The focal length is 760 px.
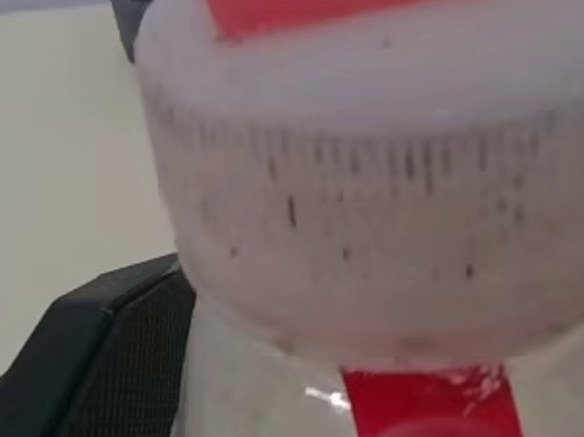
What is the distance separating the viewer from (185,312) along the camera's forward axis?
0.286ft

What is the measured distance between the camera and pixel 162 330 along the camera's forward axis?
0.274 ft

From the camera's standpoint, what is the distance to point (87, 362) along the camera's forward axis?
71mm

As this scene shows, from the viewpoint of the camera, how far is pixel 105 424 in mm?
72
